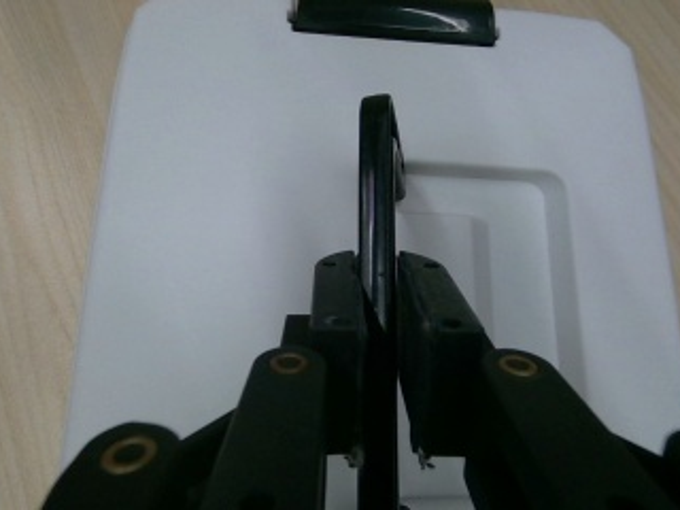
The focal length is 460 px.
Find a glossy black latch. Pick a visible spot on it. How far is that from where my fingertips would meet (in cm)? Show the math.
Where the fingertips would meet: at (365, 282), depth ≈ 11.2 cm
Glossy black latch: at (449, 22), depth ≈ 15.4 cm
Forward = object depth - fingertip depth = 15.4 - 11.2 = 4.2 cm
Right of the fingertips ≈ 3.2 cm
Down from the fingertips ≈ -8.5 cm
Straight-line distance = sqrt(forward^2 + right^2 + down^2) = sqrt(4.2^2 + 3.2^2 + (-8.5)^2) = 10.0 cm
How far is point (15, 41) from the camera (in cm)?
17.2
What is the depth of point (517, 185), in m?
0.148
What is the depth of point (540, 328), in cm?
14.0
